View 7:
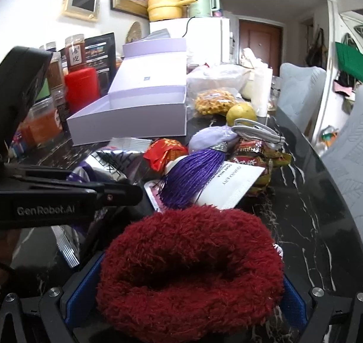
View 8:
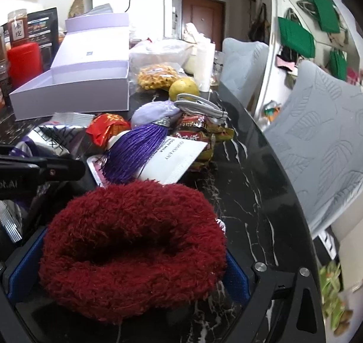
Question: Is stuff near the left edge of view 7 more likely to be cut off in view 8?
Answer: yes

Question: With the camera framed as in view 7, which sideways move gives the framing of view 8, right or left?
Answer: right

